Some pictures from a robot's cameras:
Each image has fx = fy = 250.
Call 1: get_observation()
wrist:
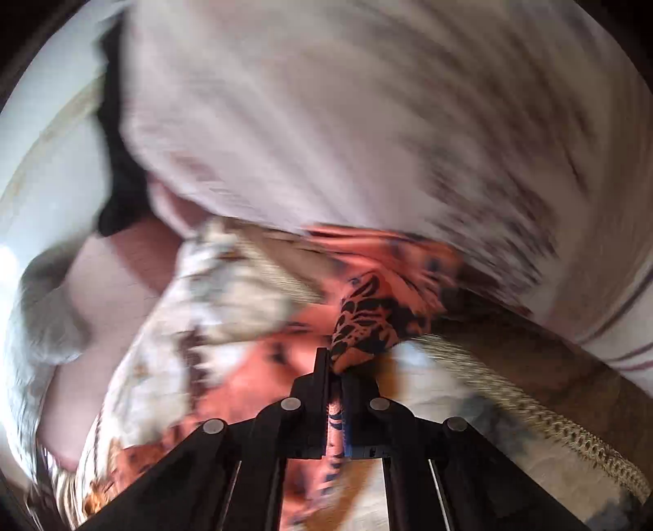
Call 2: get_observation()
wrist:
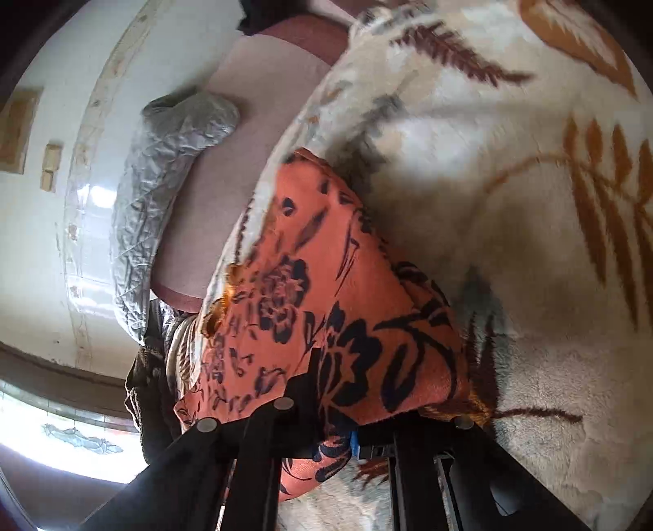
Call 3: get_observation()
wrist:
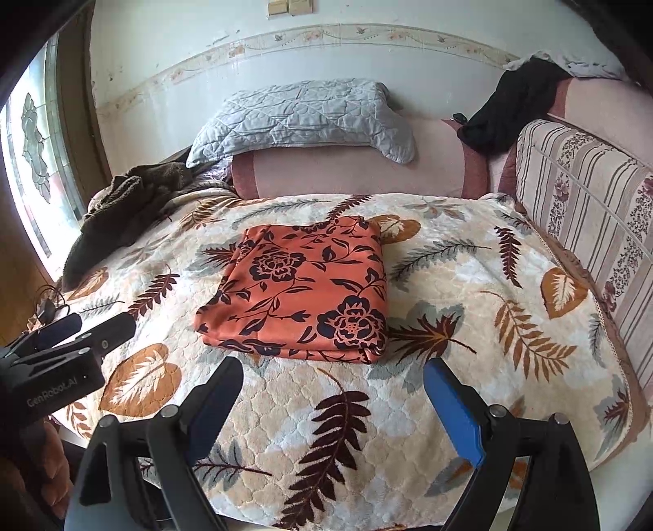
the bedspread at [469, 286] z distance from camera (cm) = 35.0
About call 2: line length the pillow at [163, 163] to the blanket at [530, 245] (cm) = 49.9
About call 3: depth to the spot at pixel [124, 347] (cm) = 28.9
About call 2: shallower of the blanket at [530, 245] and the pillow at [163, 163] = blanket
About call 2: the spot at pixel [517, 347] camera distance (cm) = 8.0
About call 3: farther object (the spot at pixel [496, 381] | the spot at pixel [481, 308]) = spot at pixel [481, 308]
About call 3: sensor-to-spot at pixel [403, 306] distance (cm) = 34.9
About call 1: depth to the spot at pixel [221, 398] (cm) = 16.8
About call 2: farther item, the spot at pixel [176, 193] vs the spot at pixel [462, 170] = spot at pixel [176, 193]
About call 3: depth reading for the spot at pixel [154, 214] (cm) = 59.9
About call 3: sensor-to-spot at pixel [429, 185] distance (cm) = 63.9
